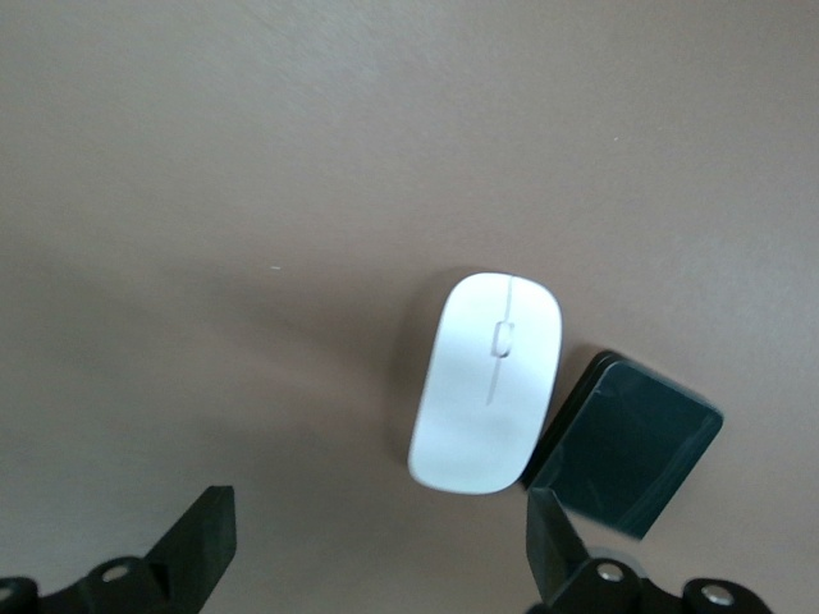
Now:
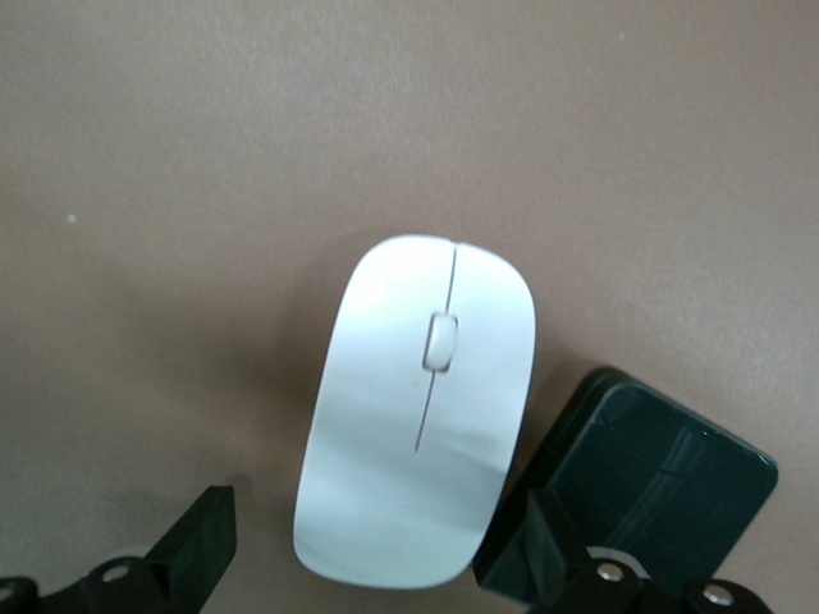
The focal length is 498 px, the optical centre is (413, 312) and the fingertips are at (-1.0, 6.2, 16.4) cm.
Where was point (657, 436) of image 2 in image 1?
[639, 399]
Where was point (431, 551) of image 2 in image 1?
[494, 470]
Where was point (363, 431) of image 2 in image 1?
[455, 393]
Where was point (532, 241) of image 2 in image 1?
[559, 270]
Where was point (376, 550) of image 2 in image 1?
[461, 466]
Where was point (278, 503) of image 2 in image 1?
[397, 435]
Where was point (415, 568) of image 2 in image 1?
[483, 480]
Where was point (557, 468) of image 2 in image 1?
[571, 422]
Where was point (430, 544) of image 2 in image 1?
[493, 465]
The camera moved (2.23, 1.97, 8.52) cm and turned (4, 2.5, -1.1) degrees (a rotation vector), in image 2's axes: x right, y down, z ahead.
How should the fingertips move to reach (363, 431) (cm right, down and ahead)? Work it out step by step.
Match in image 1: (455, 393)
Lens distortion: small
Without the rotation = (455, 393) rotated by (-4, -2.5, 1.1) degrees = (432, 429)
Shift in x = 432 − 363 = 69 px
Pixels from centre = 432 − 413 = 19 px
Depth = (focal length × move right − pixels from centre × move ahead) ÷ shift = (498 × 2.23 − 19 × 8.52) ÷ 69 = (1110.54 − 161.88) ÷ 69 = 948.66 ÷ 69 = 13.7 cm
Right of the camera = (x − centre x) × depth ÷ focal length = (363 − 413) × 13.7 ÷ 498 = -1.4 cm
Down from the camera = (y − centre y) × depth ÷ focal length = (431 − 312) × 13.7 ÷ 498 = 3.3 cm
From the fingertips = (right, down, depth) − fingertips = (-1.4, 3.3, 13.7) − (-1.0, 6.2, 16.4) = (-0.4, -2.9, -2.7) cm
If I closed now, would that point be between the fingertips? no
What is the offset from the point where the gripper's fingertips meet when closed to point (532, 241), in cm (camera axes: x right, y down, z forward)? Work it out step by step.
Match in image 1: (559, 270)
Lens distortion: small
Without the rotation = (559, 270) rotated by (-4, -2.5, 1.1) degrees = (536, 308)
Shift in y = 308 − 241 = 67 px
Pixels from centre = 308 − 312 = -4 px
Depth = (focal length × move down − pixels from centre × move ahead) ÷ shift = (498 × 1.97 − (-4) × 8.52) ÷ 67 = (981.06 − (-34.08)) ÷ 67 = 1015.14 ÷ 67 = 15.2 cm
Right of the camera = (x − centre x) × depth ÷ focal length = (532 − 413) × 15.2 ÷ 498 = 3.6 cm
Down from the camera = (y − centre y) × depth ÷ focal length = (241 − 312) × 15.2 ÷ 498 = -2.2 cm
From the fingertips = (right, down, depth) − fingertips = (3.6, -2.2, 15.2) − (-1.0, 6.2, 16.4) = (4.6, -8.4, -1.2) cm
If I closed now, would that point be between the fingertips? no
